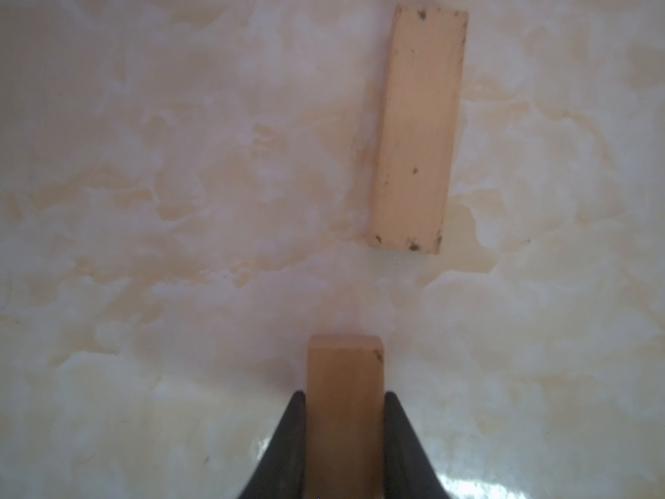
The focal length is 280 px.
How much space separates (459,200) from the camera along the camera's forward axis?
10.4 centimetres

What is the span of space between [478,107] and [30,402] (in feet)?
0.678

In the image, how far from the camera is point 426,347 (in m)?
0.107

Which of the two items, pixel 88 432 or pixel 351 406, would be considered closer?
pixel 351 406

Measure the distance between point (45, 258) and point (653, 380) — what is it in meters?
0.242

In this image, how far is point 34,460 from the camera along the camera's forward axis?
11.8cm

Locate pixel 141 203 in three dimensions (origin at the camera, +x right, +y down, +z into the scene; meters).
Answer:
(-0.074, -0.017, 0.112)

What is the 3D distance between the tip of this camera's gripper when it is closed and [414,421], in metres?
0.033

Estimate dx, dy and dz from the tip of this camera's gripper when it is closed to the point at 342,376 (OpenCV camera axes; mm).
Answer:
(-2, -15, -14)

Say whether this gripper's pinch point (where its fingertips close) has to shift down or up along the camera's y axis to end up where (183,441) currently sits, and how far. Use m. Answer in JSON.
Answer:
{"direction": "down", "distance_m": 0.022}

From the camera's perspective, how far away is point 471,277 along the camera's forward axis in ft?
0.344

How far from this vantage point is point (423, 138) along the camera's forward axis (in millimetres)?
92

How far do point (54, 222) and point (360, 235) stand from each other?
4.71 inches

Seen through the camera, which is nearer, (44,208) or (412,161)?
(412,161)

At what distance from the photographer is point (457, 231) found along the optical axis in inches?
4.13

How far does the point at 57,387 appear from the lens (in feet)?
0.382

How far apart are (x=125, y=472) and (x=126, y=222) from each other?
0.307 feet

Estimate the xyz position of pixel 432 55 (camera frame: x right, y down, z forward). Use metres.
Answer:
(0.033, -0.061, 0.091)

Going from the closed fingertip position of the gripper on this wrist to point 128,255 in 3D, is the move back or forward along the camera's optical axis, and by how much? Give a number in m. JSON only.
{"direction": "forward", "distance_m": 0.018}

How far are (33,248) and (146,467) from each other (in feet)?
0.305

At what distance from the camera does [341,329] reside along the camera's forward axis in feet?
0.356

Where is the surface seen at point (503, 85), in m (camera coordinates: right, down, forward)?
(0.065, -0.058, 0.102)

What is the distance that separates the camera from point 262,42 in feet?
0.352

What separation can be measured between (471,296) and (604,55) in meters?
0.098

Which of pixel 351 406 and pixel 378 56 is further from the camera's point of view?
pixel 378 56
